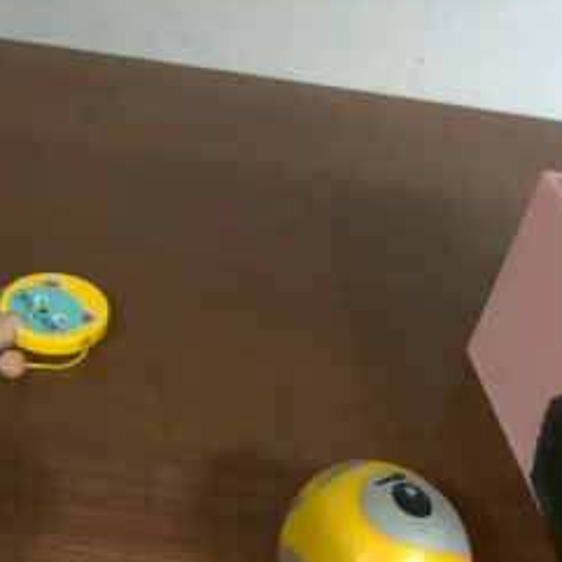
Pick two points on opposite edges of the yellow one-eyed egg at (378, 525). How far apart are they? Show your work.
True size ≈ 5.3 cm
Opposite edges: (283, 525), (462, 525)
Apparent size = 462 - 283 = 179 px
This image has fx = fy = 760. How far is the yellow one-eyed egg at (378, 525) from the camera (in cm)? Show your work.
Depth = focal length · true size / apparent size = 760 · 5.3 / 179 = 22.5 cm
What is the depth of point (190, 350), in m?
0.347
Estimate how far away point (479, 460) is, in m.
0.312
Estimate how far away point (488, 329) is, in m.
0.354
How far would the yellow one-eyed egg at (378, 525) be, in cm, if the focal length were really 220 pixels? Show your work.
Depth = focal length · true size / apparent size = 220 · 5.3 / 179 = 6.5 cm
